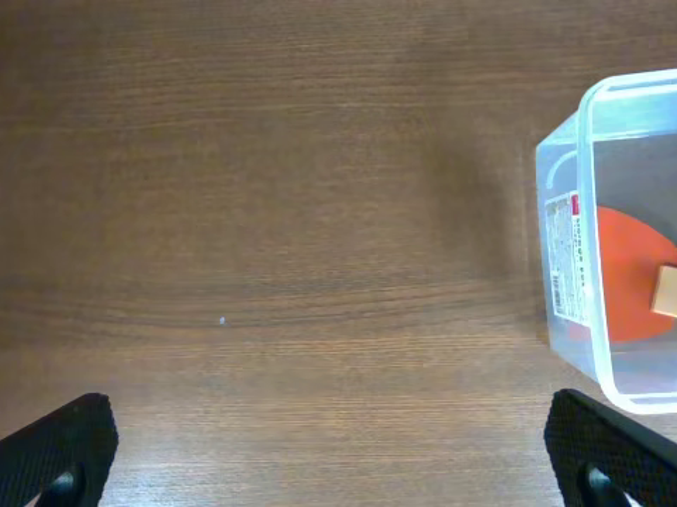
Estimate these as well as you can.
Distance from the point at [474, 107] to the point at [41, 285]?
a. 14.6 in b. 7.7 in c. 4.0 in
a
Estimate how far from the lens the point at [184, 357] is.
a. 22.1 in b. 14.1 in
b
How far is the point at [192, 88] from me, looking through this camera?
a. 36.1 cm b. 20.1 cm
a
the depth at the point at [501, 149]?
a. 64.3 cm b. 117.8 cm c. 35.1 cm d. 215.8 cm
c
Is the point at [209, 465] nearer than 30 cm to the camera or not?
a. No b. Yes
a
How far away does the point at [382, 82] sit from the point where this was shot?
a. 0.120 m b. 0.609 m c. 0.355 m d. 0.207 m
c
